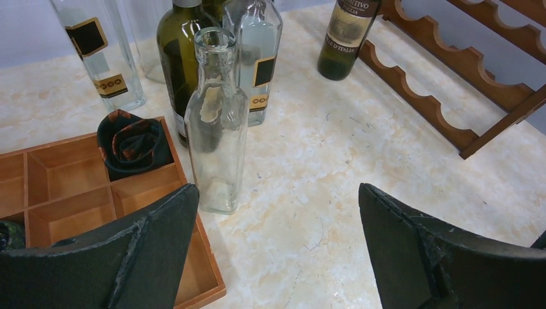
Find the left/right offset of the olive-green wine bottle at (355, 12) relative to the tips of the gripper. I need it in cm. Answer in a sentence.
To be in line with the olive-green wine bottle at (355, 12), the fingertips should slide 13.1cm right.

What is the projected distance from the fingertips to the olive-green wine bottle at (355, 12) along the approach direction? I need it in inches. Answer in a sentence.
To be level with the olive-green wine bottle at (355, 12), the gripper must still advance 15.8in.

